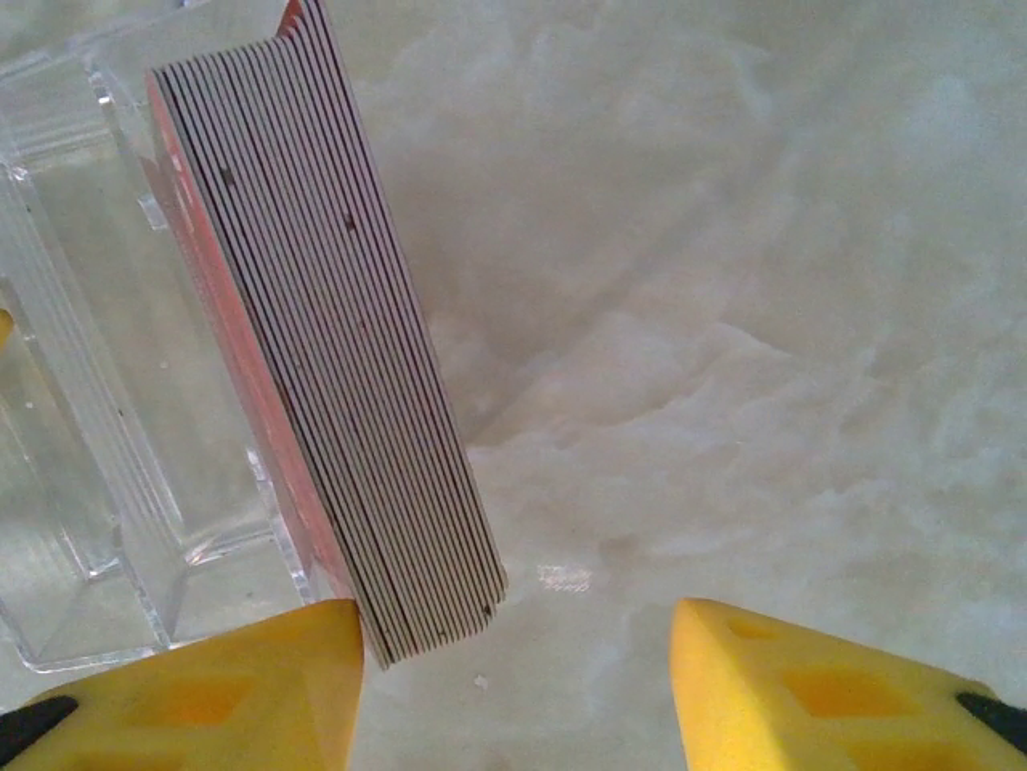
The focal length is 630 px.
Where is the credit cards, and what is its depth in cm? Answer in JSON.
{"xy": [321, 354], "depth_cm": 8.1}
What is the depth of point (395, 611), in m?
0.090
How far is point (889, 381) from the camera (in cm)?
17.0
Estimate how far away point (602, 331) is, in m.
0.163
